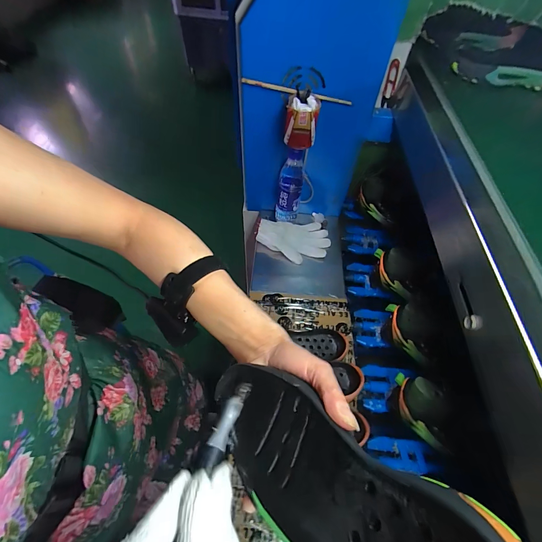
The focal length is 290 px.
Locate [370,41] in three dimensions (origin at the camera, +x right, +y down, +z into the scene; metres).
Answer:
(0.183, -0.420, 0.536)

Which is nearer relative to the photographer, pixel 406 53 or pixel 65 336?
pixel 65 336

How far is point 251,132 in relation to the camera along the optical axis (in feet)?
2.304

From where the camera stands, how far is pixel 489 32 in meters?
0.609

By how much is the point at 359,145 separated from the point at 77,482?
759mm

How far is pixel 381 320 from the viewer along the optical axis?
0.714m

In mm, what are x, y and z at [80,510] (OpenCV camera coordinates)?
(-170, 214, 261)

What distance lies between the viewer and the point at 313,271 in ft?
3.576

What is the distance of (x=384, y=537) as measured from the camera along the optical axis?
0.167 m

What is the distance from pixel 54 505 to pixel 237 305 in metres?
0.228

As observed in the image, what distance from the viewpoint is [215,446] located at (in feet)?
0.753

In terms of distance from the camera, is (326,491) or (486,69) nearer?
(326,491)

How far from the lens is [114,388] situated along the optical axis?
0.335 metres

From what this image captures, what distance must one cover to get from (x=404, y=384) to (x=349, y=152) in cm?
53.2

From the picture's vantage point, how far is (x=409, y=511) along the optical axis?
0.159 metres

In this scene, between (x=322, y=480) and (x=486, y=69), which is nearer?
(x=322, y=480)

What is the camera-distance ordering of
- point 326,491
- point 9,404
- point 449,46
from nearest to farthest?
point 9,404 < point 326,491 < point 449,46

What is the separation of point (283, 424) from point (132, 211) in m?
0.268

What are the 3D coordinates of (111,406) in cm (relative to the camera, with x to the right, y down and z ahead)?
(-17.7, 15.0, 32.6)

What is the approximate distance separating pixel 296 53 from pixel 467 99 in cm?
35.2

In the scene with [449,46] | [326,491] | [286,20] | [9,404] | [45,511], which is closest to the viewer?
[9,404]

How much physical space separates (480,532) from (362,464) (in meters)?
0.067

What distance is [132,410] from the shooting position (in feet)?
1.094
